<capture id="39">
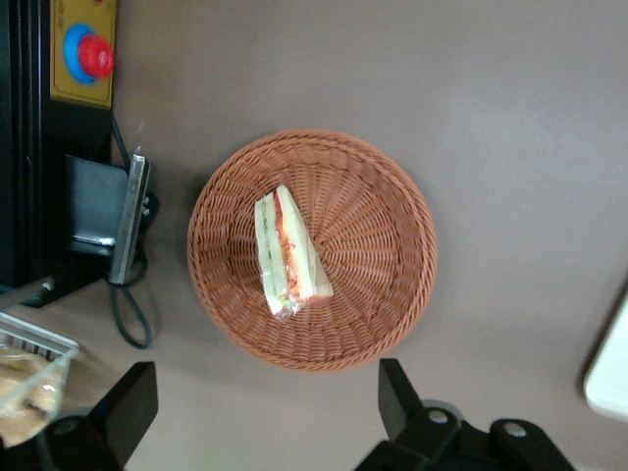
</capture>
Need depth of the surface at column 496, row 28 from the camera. Maybe 41.8 centimeters.
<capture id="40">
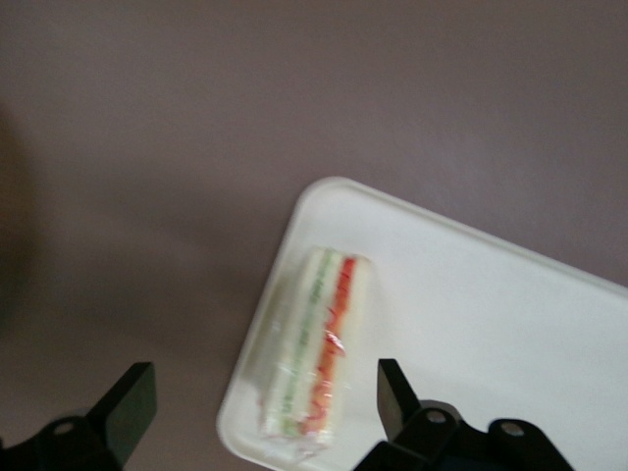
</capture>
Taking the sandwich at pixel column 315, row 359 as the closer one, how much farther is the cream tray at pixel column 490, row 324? The cream tray at pixel column 490, row 324 sits 6.3 centimeters further back.
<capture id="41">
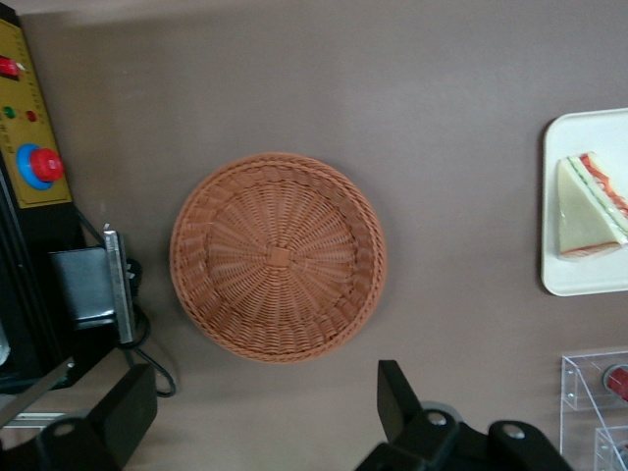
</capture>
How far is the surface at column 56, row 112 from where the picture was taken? It's 52.9 centimeters away.
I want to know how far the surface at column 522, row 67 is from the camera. I'd estimate 51.7 centimeters.
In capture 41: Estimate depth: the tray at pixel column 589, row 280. About 57.4 centimeters.
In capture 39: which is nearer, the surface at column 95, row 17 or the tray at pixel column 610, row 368 It's the surface at column 95, row 17.
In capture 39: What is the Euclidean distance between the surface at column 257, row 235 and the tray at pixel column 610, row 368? About 47.8 centimeters, straight-line.
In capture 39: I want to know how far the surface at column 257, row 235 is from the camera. Around 43.7 centimeters.
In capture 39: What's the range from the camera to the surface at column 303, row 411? It's roughly 55.4 centimeters from the lens.
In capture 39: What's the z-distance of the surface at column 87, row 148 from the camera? Depth: 45.2 centimeters.
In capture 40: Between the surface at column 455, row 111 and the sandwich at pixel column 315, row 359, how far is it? They're about 22.4 centimeters apart.
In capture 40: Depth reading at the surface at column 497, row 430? Roughly 9.9 centimeters.
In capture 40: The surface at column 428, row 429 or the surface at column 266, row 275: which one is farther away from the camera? The surface at column 266, row 275 is more distant.
